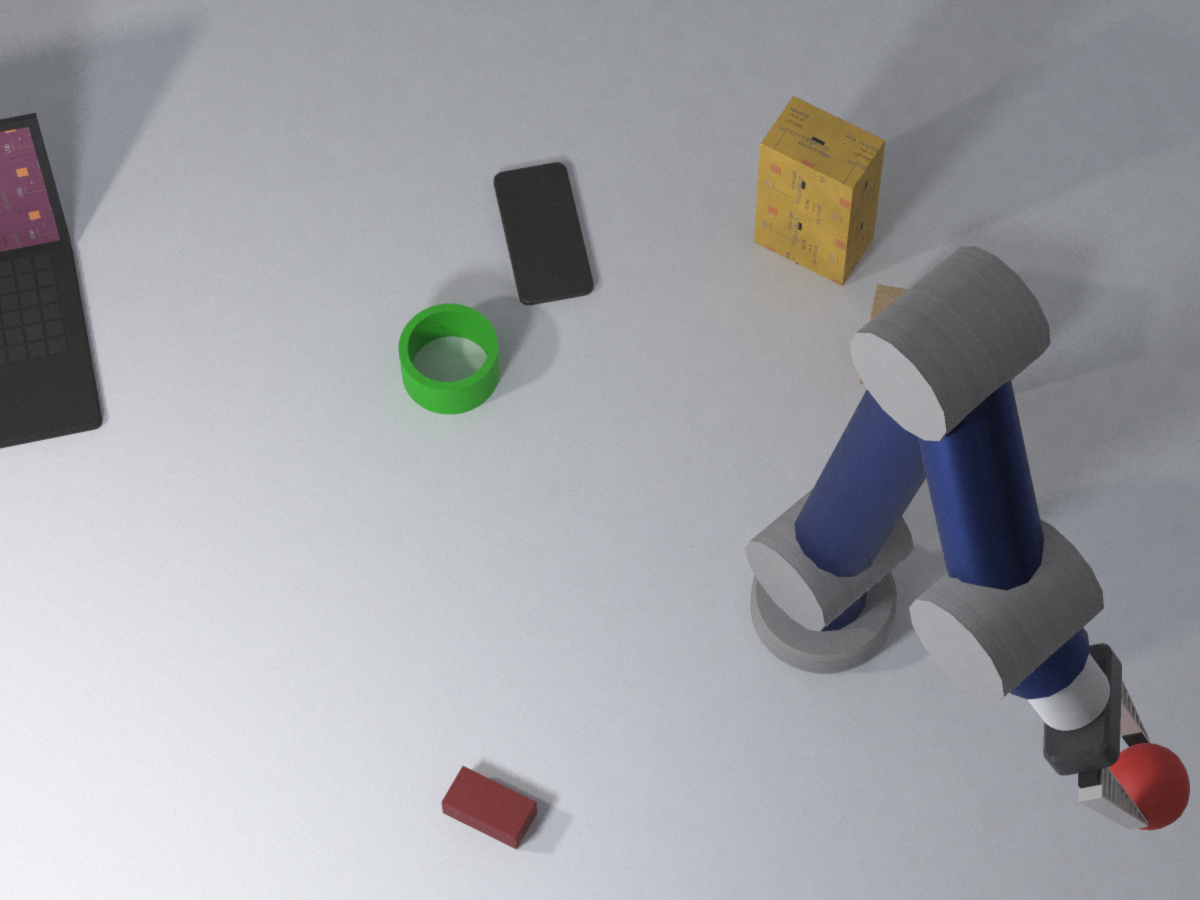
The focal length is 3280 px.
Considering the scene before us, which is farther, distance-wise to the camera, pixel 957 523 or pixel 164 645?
pixel 164 645

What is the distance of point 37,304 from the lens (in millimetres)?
3122

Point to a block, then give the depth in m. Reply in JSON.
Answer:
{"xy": [489, 807], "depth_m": 2.864}

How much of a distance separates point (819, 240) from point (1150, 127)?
0.376 m

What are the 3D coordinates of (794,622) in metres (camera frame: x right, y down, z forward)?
(0.174, 0.154, 2.935)

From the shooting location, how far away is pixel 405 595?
117.71 inches

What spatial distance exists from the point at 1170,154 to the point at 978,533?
35.33 inches

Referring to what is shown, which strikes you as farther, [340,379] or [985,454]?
[340,379]

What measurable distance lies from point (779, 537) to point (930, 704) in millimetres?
235

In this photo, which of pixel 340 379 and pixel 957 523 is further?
pixel 340 379

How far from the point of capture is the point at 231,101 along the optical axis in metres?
3.242

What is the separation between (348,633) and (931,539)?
540 millimetres

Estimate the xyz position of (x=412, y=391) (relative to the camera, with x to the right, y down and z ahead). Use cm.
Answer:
(-17.5, -5.5, 306.8)

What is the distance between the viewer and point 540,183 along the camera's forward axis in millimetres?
3184

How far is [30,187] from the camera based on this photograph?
3075 mm

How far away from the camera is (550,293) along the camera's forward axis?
123.09 inches

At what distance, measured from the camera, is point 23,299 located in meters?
3.124

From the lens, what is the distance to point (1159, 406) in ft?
10.079
